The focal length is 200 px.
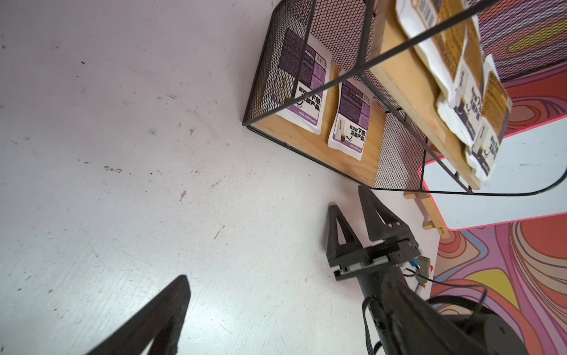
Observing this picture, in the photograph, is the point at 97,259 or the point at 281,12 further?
the point at 281,12

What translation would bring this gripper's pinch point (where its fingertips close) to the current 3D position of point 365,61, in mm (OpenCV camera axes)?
(46, -112, 18)

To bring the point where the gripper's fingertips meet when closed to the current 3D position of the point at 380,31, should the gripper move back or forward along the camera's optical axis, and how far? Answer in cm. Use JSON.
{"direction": "forward", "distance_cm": 2.0}

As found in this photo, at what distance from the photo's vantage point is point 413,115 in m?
0.15

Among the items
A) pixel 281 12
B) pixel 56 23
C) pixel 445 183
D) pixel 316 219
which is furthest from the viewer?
pixel 445 183

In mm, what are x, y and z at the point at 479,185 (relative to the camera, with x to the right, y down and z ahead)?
(259, 13, 262)

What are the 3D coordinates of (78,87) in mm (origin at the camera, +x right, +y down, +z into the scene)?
(-166, -66, 159)

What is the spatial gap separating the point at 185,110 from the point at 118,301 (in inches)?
6.91

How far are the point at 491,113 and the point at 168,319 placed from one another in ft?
1.12

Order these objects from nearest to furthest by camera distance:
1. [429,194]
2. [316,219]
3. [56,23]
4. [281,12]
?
[56,23] → [281,12] → [316,219] → [429,194]

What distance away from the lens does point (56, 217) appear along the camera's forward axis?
0.500 feet

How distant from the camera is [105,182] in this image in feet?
0.56

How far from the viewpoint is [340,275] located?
0.29m

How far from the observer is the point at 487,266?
62.1 centimetres

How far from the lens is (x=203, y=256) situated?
0.21 metres

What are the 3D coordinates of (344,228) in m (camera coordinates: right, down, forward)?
(0.100, 0.084, 0.332)

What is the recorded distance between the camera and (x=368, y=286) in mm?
253

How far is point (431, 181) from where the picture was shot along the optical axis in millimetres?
444

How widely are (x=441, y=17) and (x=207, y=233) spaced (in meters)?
0.26

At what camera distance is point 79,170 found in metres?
0.16

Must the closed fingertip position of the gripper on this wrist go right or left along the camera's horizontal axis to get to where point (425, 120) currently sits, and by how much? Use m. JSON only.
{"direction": "right", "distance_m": 0.110}

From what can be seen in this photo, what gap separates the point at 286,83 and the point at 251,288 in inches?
9.61

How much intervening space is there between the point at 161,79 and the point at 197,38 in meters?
0.06

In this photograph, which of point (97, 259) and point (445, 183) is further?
point (445, 183)

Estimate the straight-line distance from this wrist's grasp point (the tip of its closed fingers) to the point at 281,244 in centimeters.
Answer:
18.6

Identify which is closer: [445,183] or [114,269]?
[114,269]

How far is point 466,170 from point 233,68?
0.971 ft
